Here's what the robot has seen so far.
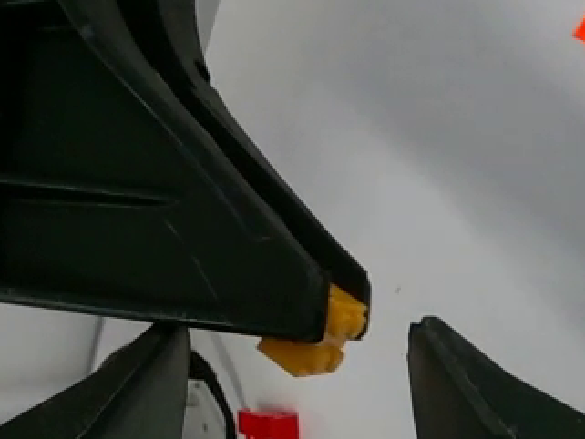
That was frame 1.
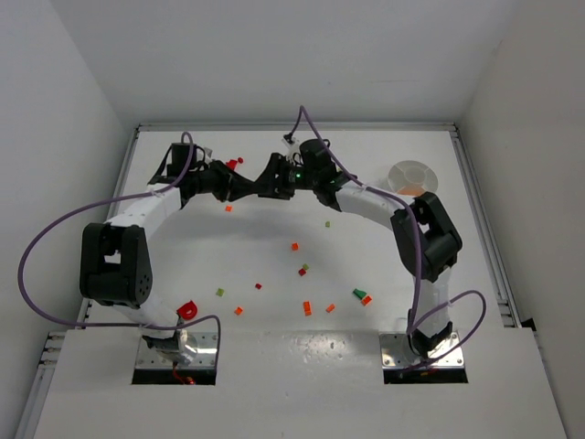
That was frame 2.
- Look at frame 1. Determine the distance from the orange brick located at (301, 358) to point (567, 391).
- 19.8 cm
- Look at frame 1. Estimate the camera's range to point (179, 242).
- 13.5 cm
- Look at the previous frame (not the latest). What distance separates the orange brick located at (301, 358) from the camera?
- 13.3 cm
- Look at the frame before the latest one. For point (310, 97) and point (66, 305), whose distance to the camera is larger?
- Point (310, 97)
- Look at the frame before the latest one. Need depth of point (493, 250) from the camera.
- 32.7 cm
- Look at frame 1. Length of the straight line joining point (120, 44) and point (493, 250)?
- 22.7 cm
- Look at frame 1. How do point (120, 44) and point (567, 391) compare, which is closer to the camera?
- Point (120, 44)
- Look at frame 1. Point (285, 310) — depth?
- 12.6 cm
